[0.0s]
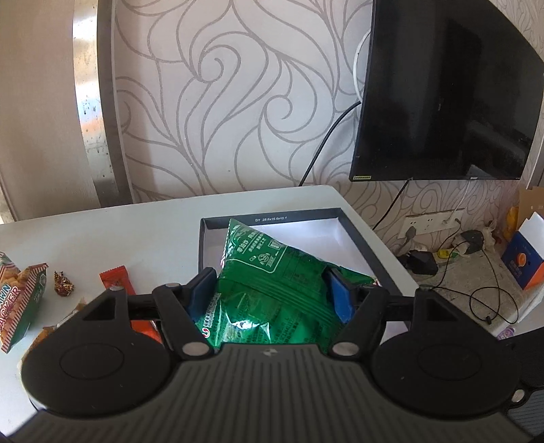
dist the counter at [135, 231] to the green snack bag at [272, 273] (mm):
267
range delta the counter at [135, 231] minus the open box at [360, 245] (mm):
46
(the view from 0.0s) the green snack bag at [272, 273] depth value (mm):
124
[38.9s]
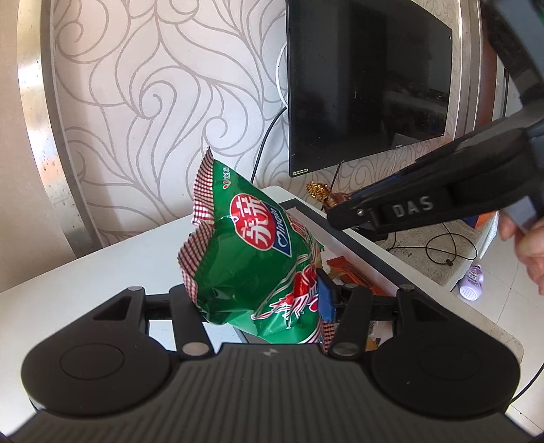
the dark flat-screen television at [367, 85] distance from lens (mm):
572
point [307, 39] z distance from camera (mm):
424
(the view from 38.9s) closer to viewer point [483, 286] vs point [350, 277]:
point [350, 277]
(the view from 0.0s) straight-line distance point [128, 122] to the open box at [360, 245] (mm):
444
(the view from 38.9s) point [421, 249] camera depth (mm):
853
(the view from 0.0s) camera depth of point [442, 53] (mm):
351
